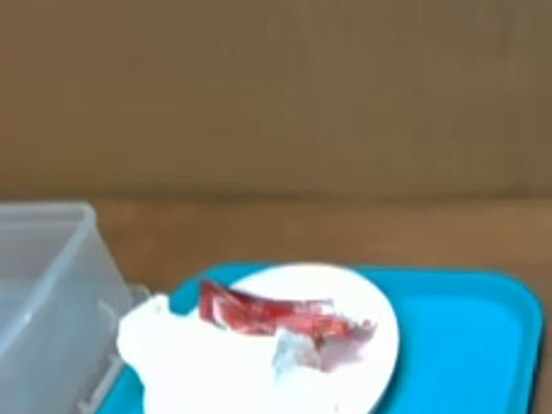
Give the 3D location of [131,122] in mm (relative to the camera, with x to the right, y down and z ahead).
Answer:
(-131, -77, 755)

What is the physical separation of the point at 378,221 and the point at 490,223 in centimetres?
9.7

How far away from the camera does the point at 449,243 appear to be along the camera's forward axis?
2.013ft

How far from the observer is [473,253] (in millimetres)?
597

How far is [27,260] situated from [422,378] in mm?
367

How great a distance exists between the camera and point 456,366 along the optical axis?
1.684 ft

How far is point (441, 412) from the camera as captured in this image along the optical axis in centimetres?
48.7

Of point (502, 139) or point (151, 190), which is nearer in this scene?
point (502, 139)

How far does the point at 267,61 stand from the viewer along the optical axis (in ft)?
2.11

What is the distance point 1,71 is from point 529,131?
49.6 cm

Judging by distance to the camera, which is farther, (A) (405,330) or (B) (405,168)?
(B) (405,168)

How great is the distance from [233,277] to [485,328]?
8.70 inches

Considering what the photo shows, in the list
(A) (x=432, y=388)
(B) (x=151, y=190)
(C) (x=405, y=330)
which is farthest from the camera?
(B) (x=151, y=190)

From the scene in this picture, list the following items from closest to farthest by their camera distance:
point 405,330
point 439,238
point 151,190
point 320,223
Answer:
point 405,330, point 439,238, point 320,223, point 151,190

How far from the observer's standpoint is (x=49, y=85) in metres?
0.77

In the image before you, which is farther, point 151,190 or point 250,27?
point 151,190

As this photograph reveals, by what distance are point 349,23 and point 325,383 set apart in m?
0.26

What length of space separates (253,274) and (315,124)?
13.6 cm

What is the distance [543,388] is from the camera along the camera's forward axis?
1.570 ft

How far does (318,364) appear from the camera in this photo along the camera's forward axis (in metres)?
0.51

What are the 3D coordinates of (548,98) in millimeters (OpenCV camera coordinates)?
(200, -80, 563)

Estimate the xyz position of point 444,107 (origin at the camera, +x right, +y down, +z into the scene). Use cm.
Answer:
(13.1, -7.6, 60.3)

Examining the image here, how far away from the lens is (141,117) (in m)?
0.75
